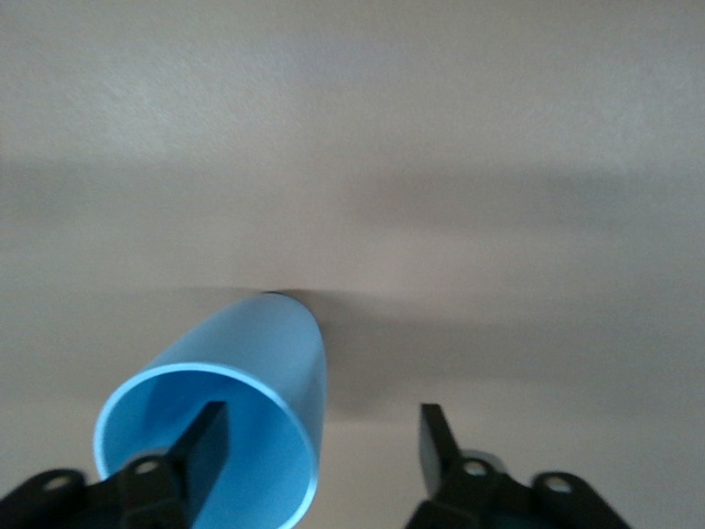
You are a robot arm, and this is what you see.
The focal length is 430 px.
larger camera distance the spot at pixel x=525, y=435 or the spot at pixel x=644, y=85	The spot at pixel x=525, y=435
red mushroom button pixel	Not found
cup in view	Yes
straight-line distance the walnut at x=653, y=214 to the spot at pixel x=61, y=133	Not visible
